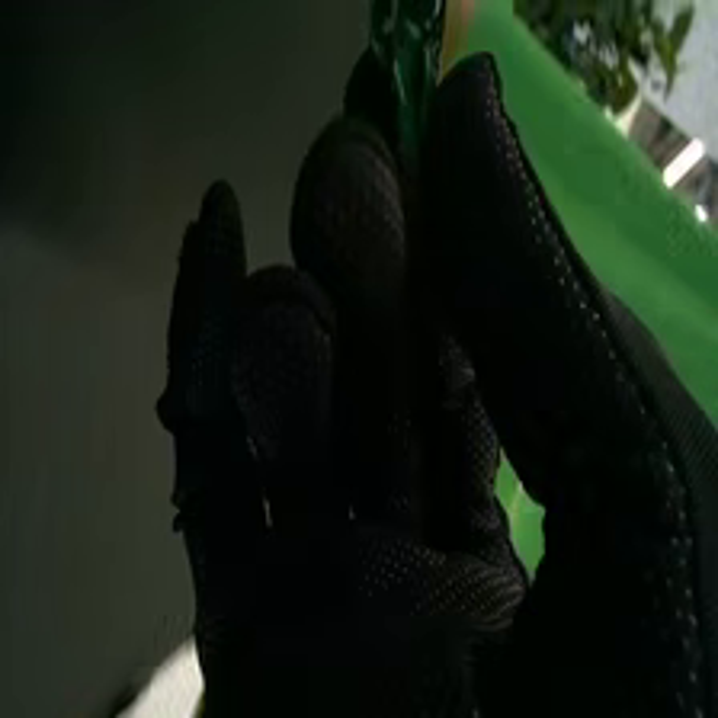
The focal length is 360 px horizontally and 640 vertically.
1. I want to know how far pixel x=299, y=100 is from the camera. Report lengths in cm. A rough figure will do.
20 cm.
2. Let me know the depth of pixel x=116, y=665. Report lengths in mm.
234 mm.
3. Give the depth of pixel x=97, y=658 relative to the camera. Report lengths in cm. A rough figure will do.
22 cm.
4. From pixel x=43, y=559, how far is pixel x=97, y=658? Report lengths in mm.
75 mm.
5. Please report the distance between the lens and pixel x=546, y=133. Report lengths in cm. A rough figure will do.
123 cm.
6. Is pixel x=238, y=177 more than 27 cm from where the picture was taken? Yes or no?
No.
